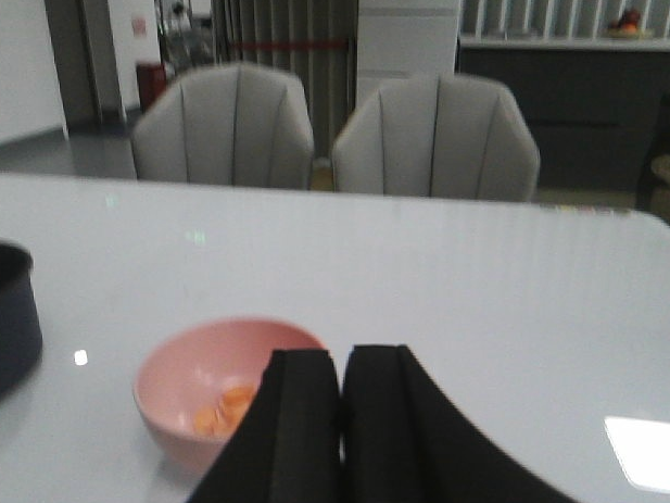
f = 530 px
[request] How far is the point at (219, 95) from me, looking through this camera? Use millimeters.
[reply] roughly 1337mm
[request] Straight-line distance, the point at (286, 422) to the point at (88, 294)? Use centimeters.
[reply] roughly 56cm
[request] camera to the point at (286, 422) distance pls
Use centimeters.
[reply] roughly 9cm
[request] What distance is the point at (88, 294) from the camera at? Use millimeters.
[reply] roughly 589mm
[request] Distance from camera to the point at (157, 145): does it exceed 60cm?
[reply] yes
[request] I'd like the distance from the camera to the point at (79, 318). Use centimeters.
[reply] roughly 54cm
